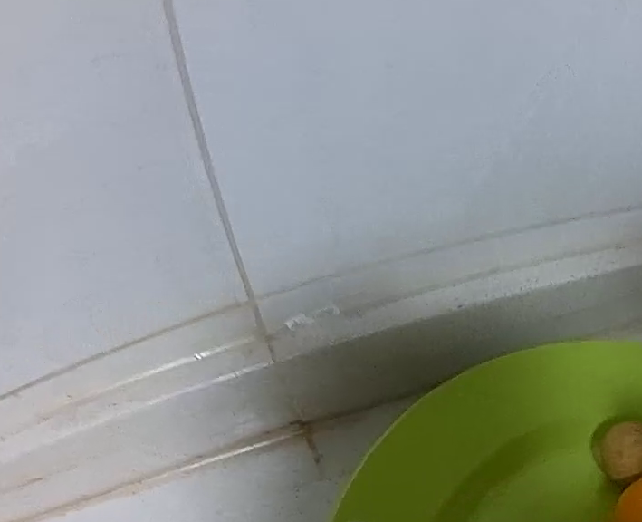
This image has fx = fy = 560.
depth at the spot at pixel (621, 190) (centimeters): 20.8
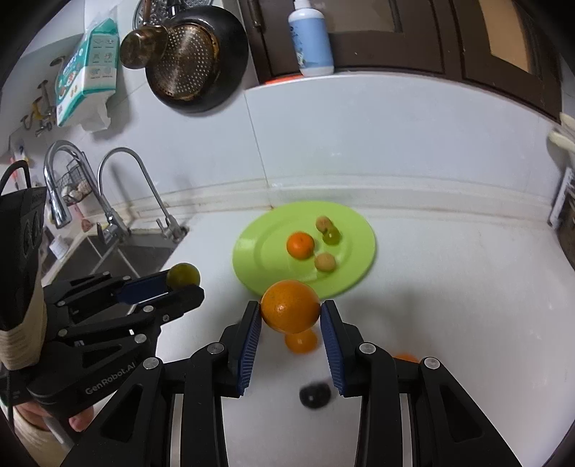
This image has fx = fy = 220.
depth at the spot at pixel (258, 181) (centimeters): 44.5
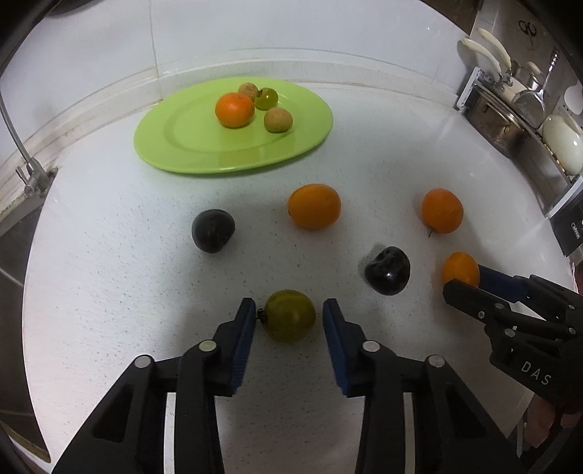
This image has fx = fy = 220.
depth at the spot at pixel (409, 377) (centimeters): 6.2
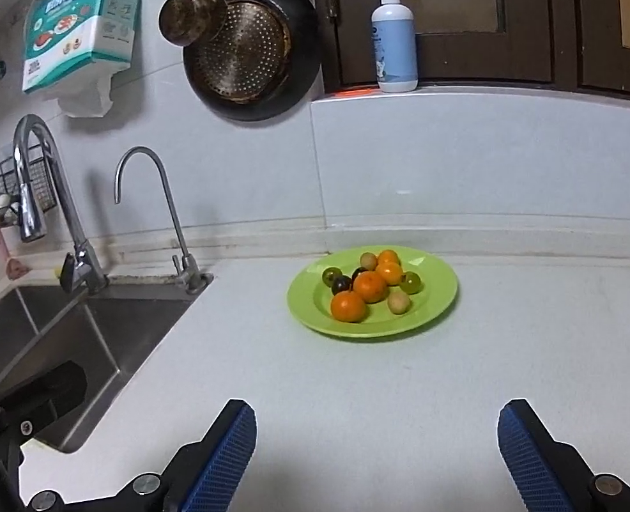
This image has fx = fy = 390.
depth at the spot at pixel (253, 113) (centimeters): 57.1
